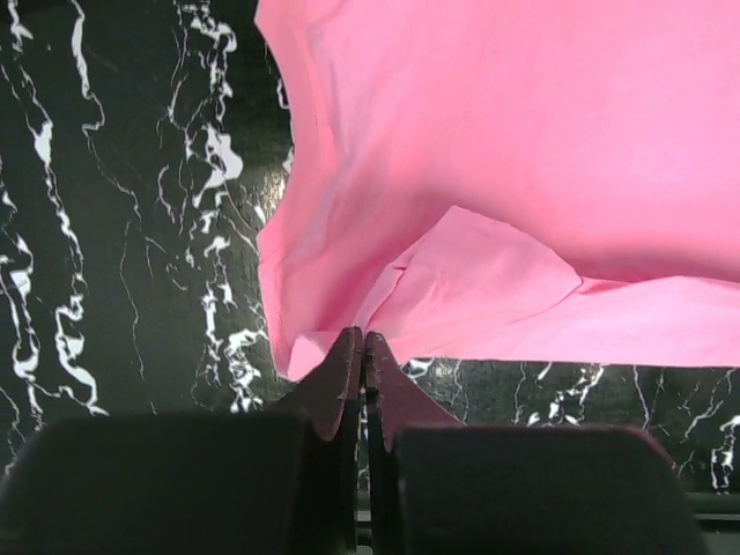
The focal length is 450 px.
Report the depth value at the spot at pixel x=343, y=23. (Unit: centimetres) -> ~29 cm
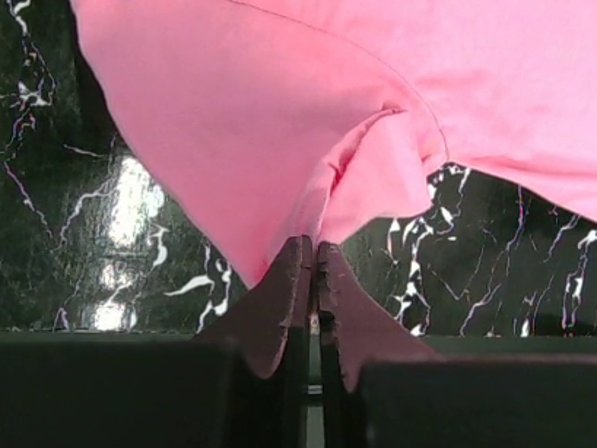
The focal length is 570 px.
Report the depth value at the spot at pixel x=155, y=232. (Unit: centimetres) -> ~26 cm
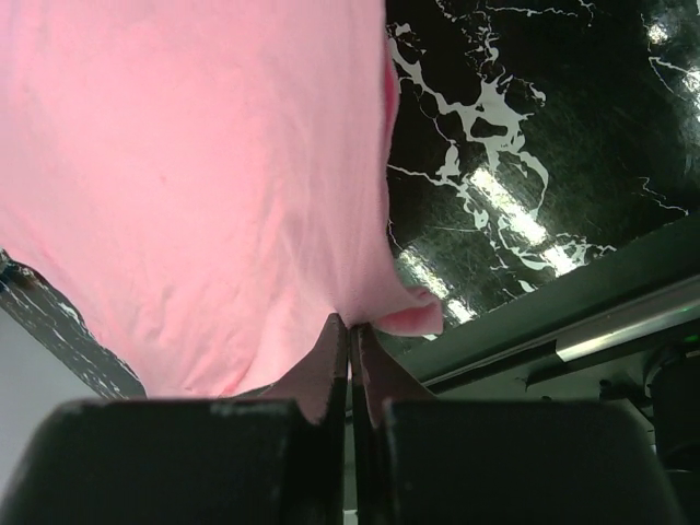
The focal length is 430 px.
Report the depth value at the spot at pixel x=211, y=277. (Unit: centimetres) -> ~36 cm
